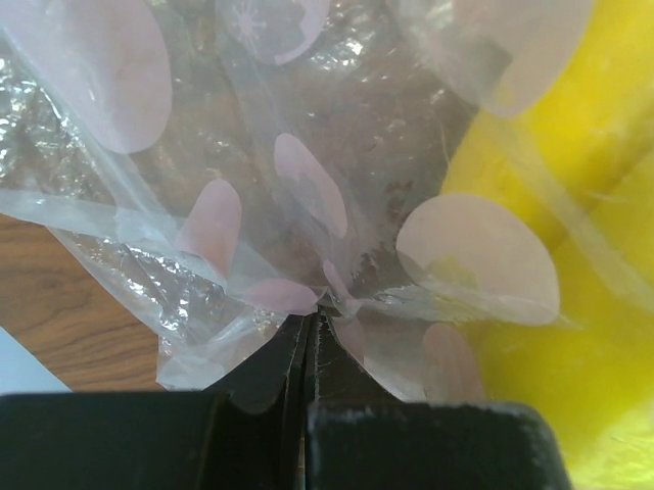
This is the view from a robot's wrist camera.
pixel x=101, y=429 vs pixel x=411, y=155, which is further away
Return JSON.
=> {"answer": "pixel x=411, y=155"}
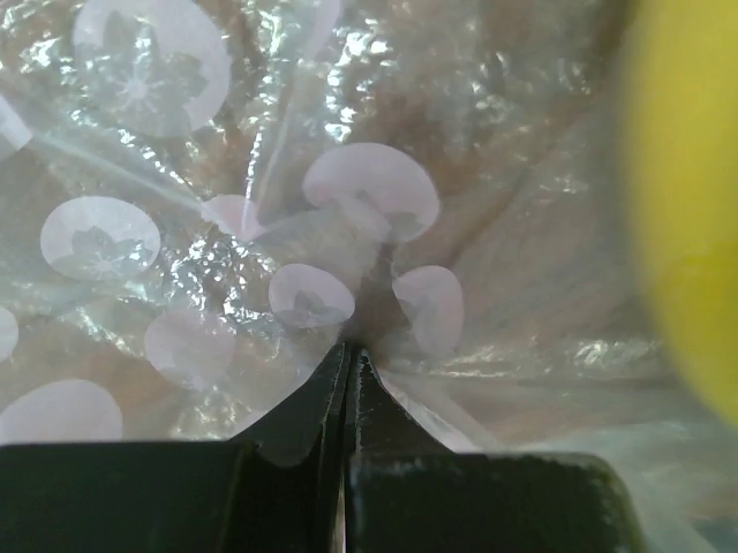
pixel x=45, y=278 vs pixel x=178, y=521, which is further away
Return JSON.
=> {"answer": "pixel x=45, y=278"}
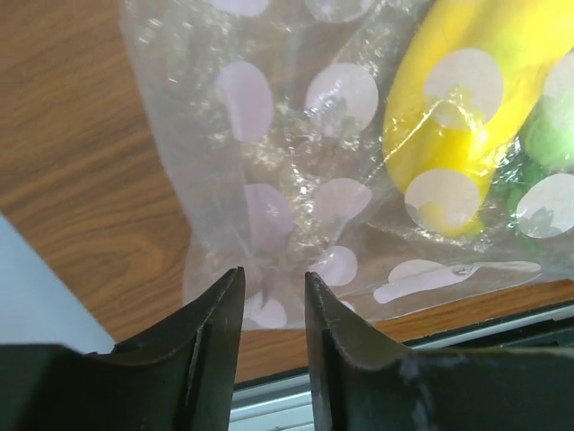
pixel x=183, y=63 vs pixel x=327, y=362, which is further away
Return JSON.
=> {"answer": "pixel x=183, y=63"}
